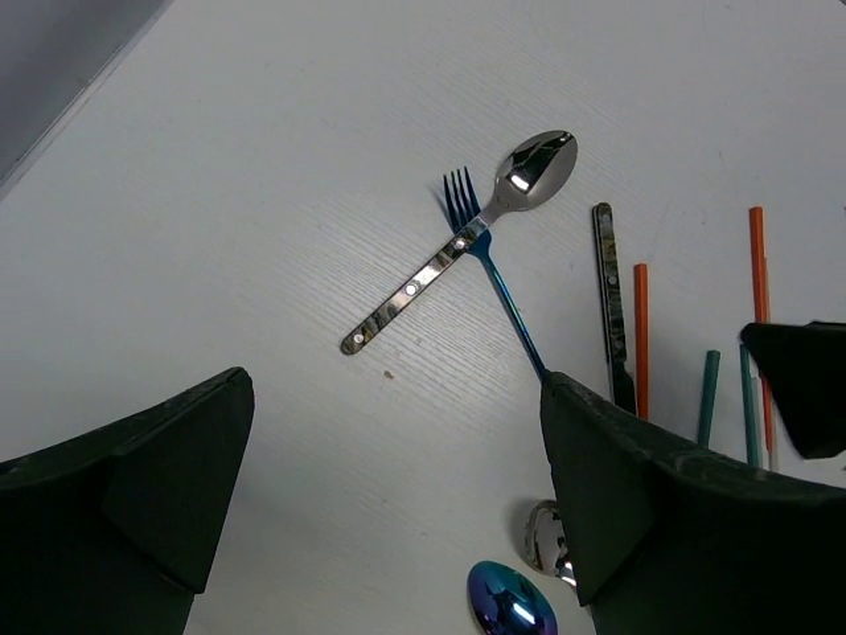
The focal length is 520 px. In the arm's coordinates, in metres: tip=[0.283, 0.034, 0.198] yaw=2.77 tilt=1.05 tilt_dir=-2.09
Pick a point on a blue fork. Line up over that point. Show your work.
Blue fork: pixel (463, 204)
Going straight down, the gripper lands at: (334, 392)
Error right in the picture: about 0.084 m
Error up in the picture: about 0.128 m
Picture right, in the arm's axes = (cos(yaw), sin(yaw)) = (cos(2.77), sin(2.77)) = (-0.932, 0.363)
Picture up, in the arm's axes = (-sin(yaw), cos(yaw)) = (-0.363, -0.932)
Move = error right * picture right + error up * picture up = 0.084 * (-0.932, 0.363) + 0.128 * (-0.363, -0.932) = (-0.125, -0.089) m
Goal = tip + move = (0.283, 0.034) + (-0.125, -0.089) = (0.158, -0.055) m
Length of the move = sqrt((-0.125)^2 + (-0.089)^2) = 0.153 m
Lined up before moving (within 0.02 m)? 0.153 >= 0.02, so no
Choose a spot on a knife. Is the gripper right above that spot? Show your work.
Knife: pixel (603, 218)
Going straight down, the gripper lands at: (334, 392)
Error right in the picture: about 0.189 m
Error up in the picture: about 0.125 m
Picture right, in the arm's axes = (cos(yaw), sin(yaw)) = (cos(2.77), sin(2.77)) = (-0.932, 0.363)
Picture up, in the arm's axes = (-sin(yaw), cos(yaw)) = (-0.363, -0.932)
Move = error right * picture right + error up * picture up = 0.189 * (-0.932, 0.363) + 0.125 * (-0.363, -0.932) = (-0.222, -0.048) m
Goal = tip + move = (0.283, 0.034) + (-0.222, -0.048) = (0.061, -0.014) m
Length of the move = sqrt((-0.222)^2 + (-0.048)^2) = 0.227 m
Lined up (within 0.02 m)? 0.227 >= 0.02, so no
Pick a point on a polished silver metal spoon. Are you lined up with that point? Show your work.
Polished silver metal spoon: pixel (547, 554)
Going straight down, the gripper lands at: (334, 392)
Error right in the picture: about 0.134 m
Error up in the picture: about -0.102 m
Picture right, in the arm's axes = (cos(yaw), sin(yaw)) = (cos(2.77), sin(2.77)) = (-0.932, 0.363)
Picture up, in the arm's axes = (-sin(yaw), cos(yaw)) = (-0.363, -0.932)
Move = error right * picture right + error up * picture up = 0.134 * (-0.932, 0.363) + (-0.102) * (-0.363, -0.932) = (-0.088, 0.144) m
Goal = tip + move = (0.283, 0.034) + (-0.088, 0.144) = (0.195, 0.178) m
Length of the move = sqrt((-0.088)^2 + 0.144^2) = 0.169 m
Lined up (within 0.02 m)? 0.169 >= 0.02, so no
